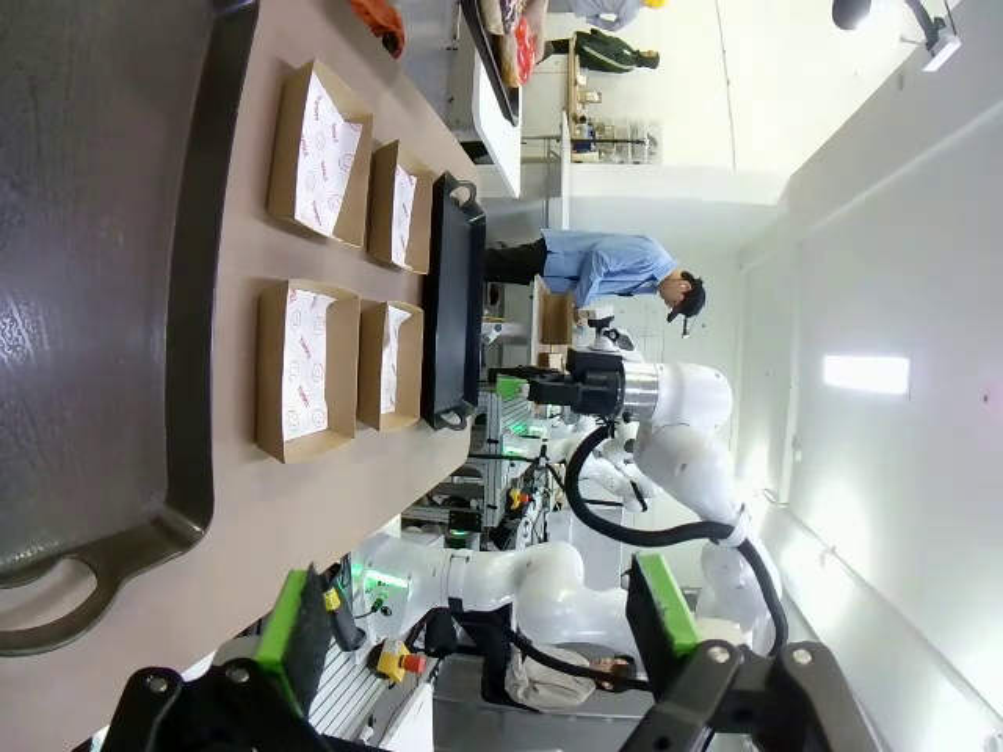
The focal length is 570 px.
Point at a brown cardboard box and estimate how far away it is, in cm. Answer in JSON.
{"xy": [342, 312], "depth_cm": 53.5}
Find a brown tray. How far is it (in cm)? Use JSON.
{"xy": [119, 90], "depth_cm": 24.4}
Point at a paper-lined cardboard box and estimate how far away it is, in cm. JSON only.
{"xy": [322, 155], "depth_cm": 49.0}
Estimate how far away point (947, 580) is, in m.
1.816
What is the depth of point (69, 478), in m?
0.240
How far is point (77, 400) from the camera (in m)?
0.246
